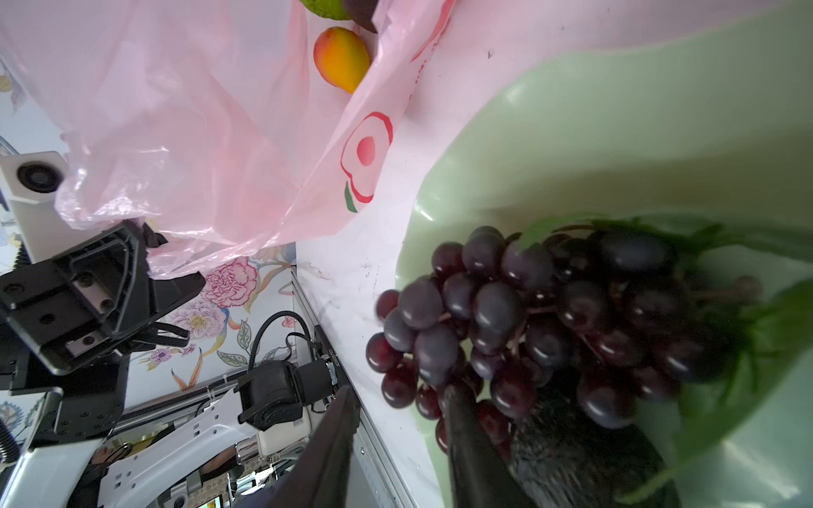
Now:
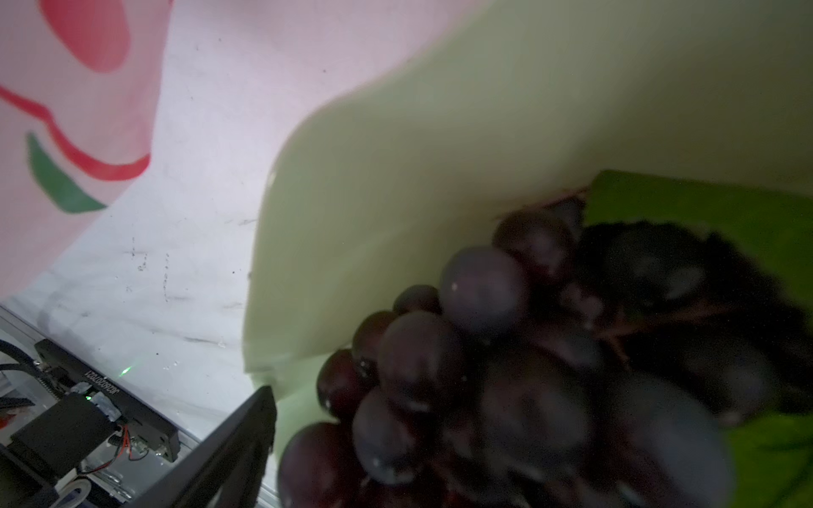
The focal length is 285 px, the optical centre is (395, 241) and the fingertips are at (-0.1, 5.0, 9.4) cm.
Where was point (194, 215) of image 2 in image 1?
[392, 241]
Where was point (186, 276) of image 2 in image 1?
[385, 279]
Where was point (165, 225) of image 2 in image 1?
[380, 248]
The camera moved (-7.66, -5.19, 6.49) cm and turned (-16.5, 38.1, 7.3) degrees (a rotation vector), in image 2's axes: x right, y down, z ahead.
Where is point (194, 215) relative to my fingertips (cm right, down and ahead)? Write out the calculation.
Same point in image 1: (392, 241)
Lens distortion: small
With the camera's turn undone = (392, 241) rotated by (16.5, -38.1, -7.3) degrees = (152, 157)
Shift in y = 157 - 215 = -58 px
Pixels from centre = 157 - 241 = -84 px
Depth = (focal length * move down - pixels from centre * move ahead) / shift = (285 * (-5.19) - (-84) * 6.49) / (-58) = (-1479.15 - (-545.16)) / (-58) = -933.99 / (-58) = 16.1 cm
Right of the camera ≈ -11.4 cm
Down from the camera ≈ -1.3 cm
From the fingertips = (right, down, depth) - fingertips = (-11.4, -1.3, 16.1) - (-0.1, 5.0, 9.4) = (-11.3, -6.3, 6.7) cm
Between the fingers? no
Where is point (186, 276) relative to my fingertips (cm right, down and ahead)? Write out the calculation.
Same point in image 1: (385, 279)
Lens distortion: small
With the camera's turn undone = (385, 279) rotated by (16.5, -38.1, -7.3) degrees = (155, 208)
Shift in y = 208 - 276 = -68 px
Pixels from centre = 208 - 241 = -33 px
Depth = (focal length * move down - pixels from centre * move ahead) / shift = (285 * (-5.19) - (-33) * 6.49) / (-68) = (-1479.15 - (-214.17)) / (-68) = -1264.98 / (-68) = 18.6 cm
Right of the camera = (x - centre x) * depth / focal length = (186 - 395) * 18.6 / 285 = -13.6 cm
Down from the camera = (y - centre y) * depth / focal length = (276 - 241) * 18.6 / 285 = 2.3 cm
From the fingertips = (right, down, depth) - fingertips = (-13.6, 2.3, 18.6) - (-0.1, 5.0, 9.4) = (-13.5, -2.7, 9.2) cm
Between the fingers? no
